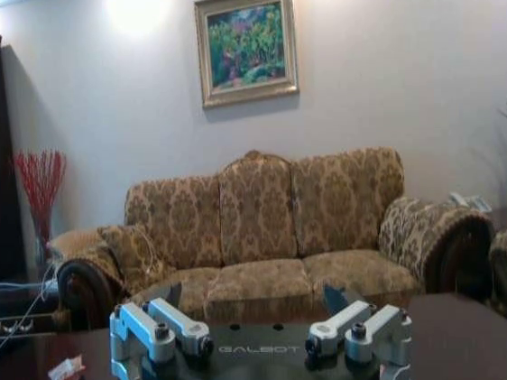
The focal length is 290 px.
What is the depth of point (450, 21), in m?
2.13
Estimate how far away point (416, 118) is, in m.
2.19
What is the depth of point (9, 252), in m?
2.53
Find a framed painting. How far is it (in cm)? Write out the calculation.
Position in the image: (246, 41)
Edge pixels: (199, 49), (294, 41)
Span in pixels = √((294 - 199)² + (49 - 41)²) = 95 px
True span ≈ 76.5 cm
Distance = focal length · true span / span in pixels = 290 · 76.5 / 95 = 233.5 cm
